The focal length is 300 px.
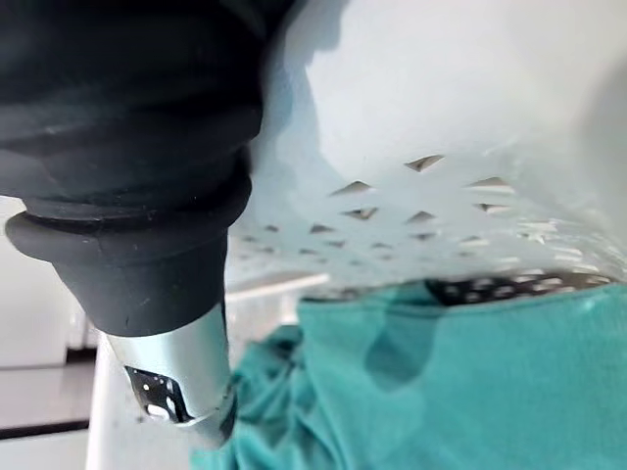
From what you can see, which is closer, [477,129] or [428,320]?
[477,129]

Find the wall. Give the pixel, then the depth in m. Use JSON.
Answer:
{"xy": [460, 108], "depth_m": 0.052}

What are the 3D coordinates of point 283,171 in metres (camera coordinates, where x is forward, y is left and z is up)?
(0.069, 0.005, 0.017)

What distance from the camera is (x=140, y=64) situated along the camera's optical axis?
0.124ft

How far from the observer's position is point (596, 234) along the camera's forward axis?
0.081 meters

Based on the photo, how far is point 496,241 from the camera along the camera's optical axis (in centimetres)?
9.3

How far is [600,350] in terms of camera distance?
0.108 metres

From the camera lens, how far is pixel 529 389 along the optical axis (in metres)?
0.120

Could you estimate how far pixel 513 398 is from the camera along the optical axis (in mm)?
122

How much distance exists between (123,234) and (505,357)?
148 mm

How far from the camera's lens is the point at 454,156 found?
0.204 ft

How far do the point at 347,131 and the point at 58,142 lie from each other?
47mm

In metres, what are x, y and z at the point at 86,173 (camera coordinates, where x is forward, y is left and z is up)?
(0.044, 0.032, 0.011)

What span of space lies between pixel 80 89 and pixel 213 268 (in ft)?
0.130

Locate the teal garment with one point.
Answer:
(451, 391)

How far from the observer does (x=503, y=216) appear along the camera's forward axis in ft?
0.260

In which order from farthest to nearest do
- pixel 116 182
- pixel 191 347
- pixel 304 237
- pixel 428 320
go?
pixel 428 320 → pixel 304 237 → pixel 191 347 → pixel 116 182

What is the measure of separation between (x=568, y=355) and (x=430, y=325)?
52 mm

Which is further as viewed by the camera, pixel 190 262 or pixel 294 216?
pixel 294 216
